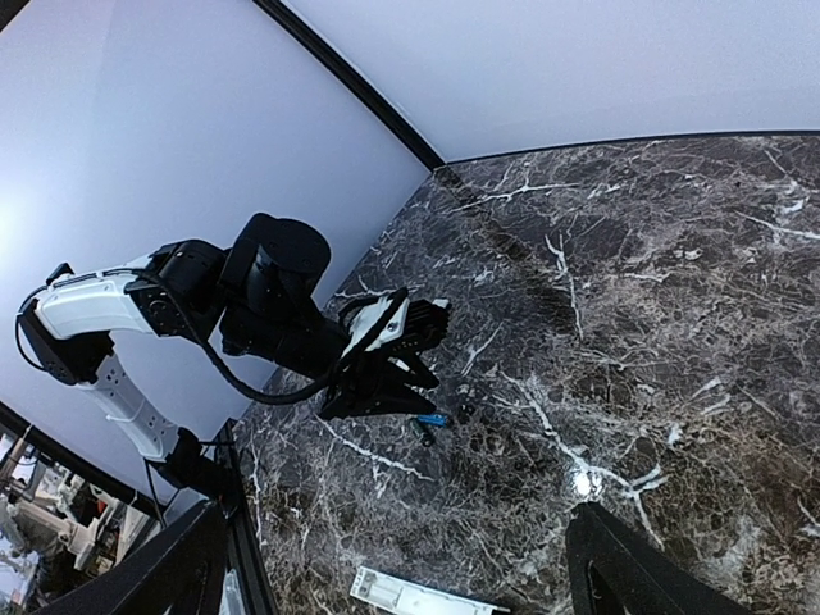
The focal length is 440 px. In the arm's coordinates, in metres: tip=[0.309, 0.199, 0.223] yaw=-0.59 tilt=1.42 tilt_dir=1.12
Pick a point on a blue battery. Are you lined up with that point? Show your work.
Blue battery: at (431, 419)
Spot straight below the gripper: (639, 612)
Gap right in the image ≈ -0.144 m
Gap up in the image ≈ 0.233 m
Image right, in the arm's axes = (cos(yaw), sin(yaw)) = (cos(-0.59), sin(-0.59)) = (0.831, -0.556)
Image up, in the arm's axes = (-sin(yaw), cos(yaw)) = (0.556, 0.831)
Move = gap right × image right + gap up × image up = -0.144 × (0.831, -0.556) + 0.233 × (0.556, 0.831) = (0.010, 0.274) m
Target = tip + move = (0.309, 0.199) + (0.010, 0.274) = (0.319, 0.473) m
Length of the move = √(0.010² + 0.274²) = 0.274 m
Lined up (within 0.02 m)? 0.274 ≥ 0.02, so no
